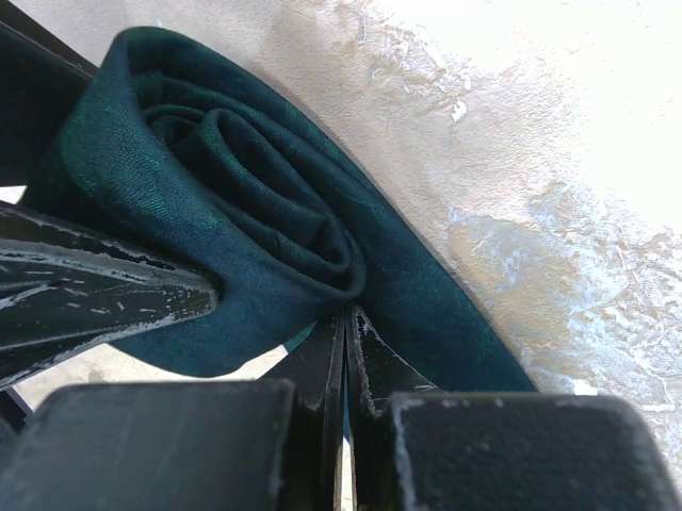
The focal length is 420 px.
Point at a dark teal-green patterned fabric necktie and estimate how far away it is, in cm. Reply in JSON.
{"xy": [155, 172], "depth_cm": 8.8}
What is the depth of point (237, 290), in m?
0.107
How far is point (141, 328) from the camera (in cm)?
10.1
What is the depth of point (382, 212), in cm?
13.5
